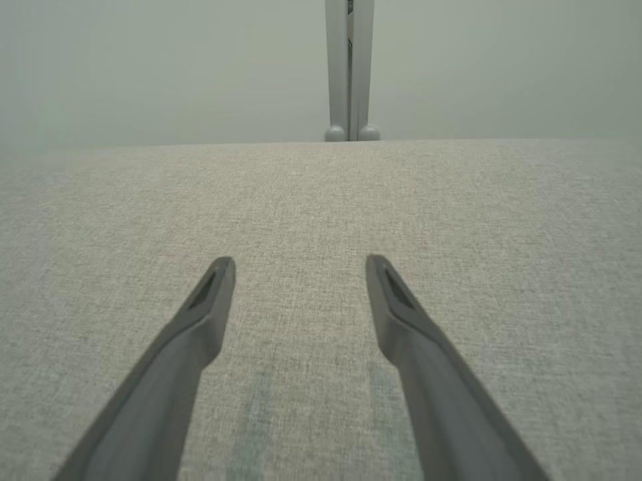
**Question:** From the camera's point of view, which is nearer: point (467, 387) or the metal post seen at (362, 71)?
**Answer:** point (467, 387)

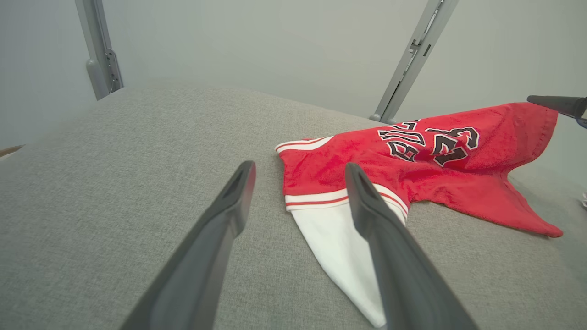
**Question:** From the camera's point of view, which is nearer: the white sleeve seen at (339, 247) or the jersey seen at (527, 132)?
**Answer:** white sleeve

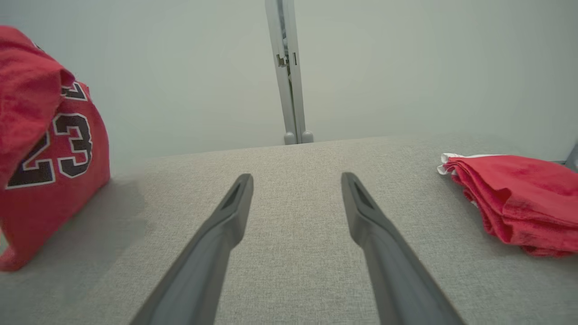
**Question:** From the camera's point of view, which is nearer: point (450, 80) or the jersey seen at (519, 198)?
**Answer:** jersey seen at (519, 198)

